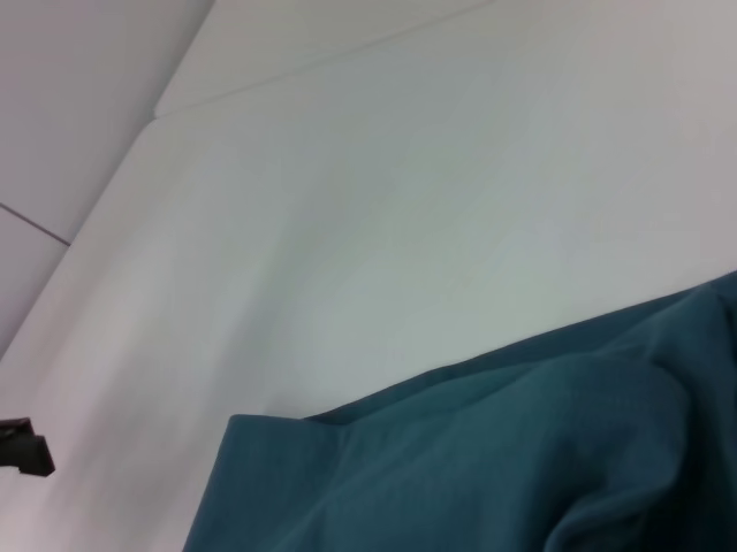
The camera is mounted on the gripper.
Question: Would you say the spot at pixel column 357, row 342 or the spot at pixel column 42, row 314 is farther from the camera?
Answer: The spot at pixel column 42, row 314 is the farther one.

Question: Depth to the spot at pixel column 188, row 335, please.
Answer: Looks like 50.4 centimeters.

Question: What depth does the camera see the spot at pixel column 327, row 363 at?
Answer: Somewhere near 37.8 centimeters.

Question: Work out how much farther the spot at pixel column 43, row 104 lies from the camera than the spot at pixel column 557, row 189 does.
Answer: My estimate is 46.2 centimeters.

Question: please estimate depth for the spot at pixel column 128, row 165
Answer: 82.1 centimeters.

